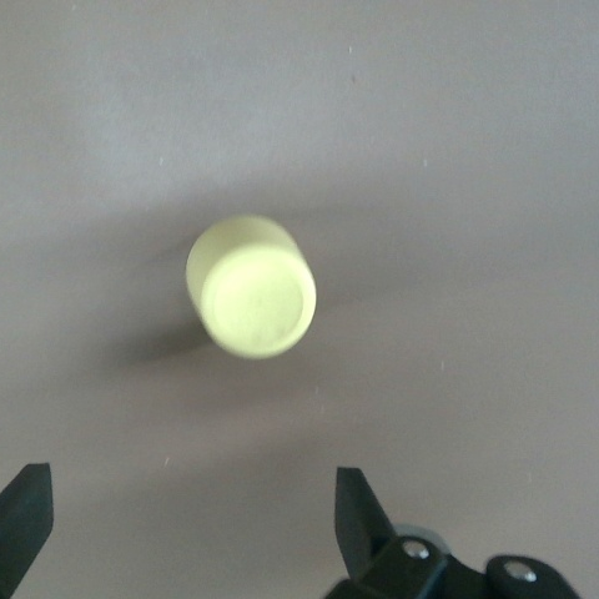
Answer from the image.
The TCP reaches the yellow cup after a tool-frame translation of 20 millimeters right, 65 millimeters up and 69 millimeters forward.
